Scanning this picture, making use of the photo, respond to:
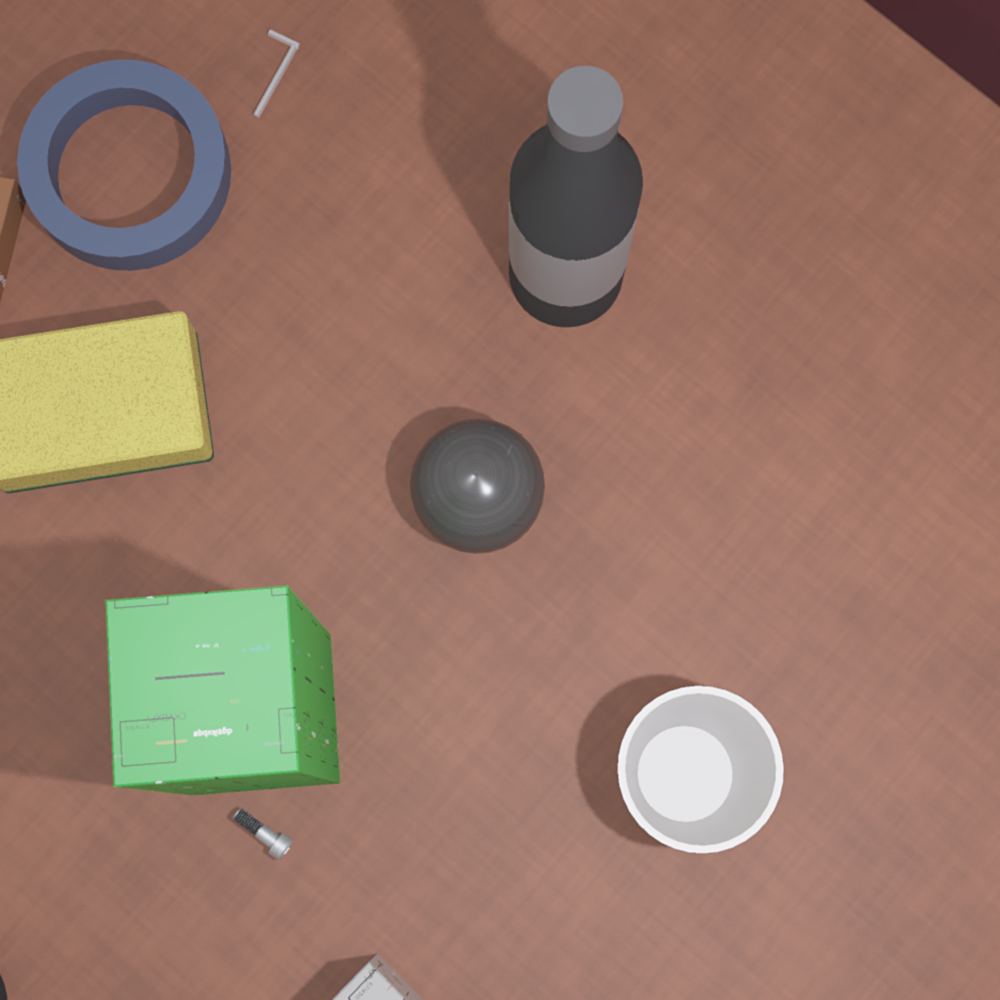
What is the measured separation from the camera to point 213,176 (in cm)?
95.4

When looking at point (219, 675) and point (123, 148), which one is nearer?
point (219, 675)

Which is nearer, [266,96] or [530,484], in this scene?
[530,484]

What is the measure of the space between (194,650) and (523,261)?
263 millimetres

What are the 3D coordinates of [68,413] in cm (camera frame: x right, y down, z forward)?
(-21.4, -4.3, 91.9)

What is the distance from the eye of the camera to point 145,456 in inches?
36.09

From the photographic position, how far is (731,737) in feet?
2.957

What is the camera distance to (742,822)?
2.826ft

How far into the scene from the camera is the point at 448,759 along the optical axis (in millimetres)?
925

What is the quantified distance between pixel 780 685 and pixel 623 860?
11.8 cm

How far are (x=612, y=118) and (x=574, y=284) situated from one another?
15.5cm

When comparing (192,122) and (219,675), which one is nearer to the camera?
(219,675)

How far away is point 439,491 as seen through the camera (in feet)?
2.912

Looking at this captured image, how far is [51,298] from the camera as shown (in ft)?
3.174

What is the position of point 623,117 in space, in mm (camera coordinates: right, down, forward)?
(65, -203, 984)

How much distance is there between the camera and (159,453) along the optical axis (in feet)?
3.007

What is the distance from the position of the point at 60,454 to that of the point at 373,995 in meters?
0.303
